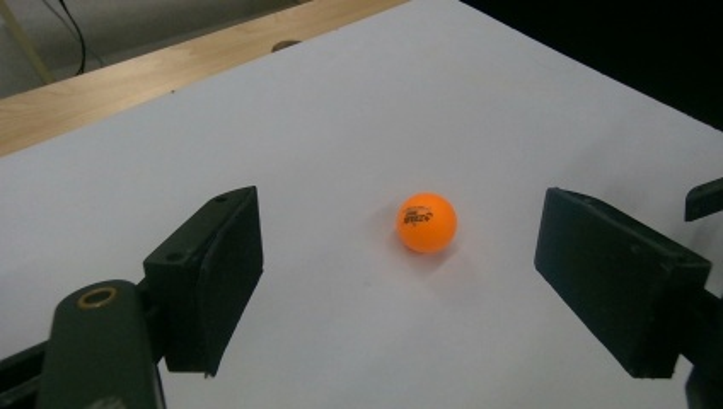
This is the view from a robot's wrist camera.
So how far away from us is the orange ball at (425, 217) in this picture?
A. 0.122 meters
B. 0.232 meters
B
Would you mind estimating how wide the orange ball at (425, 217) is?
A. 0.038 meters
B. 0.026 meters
A
